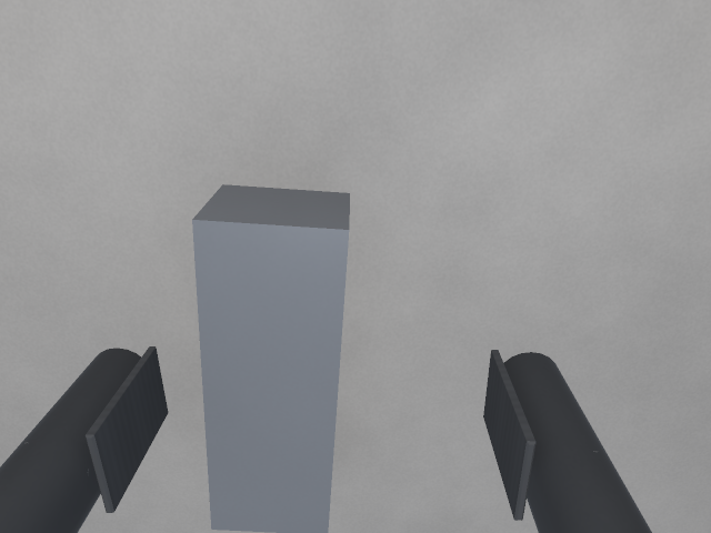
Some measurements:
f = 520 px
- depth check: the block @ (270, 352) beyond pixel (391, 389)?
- no
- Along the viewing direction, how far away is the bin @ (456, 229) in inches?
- roughly 4.8 in
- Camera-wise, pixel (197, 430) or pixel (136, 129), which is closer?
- pixel (136, 129)
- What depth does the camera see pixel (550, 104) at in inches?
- roughly 4.3 in
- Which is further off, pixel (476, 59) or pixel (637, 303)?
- pixel (637, 303)
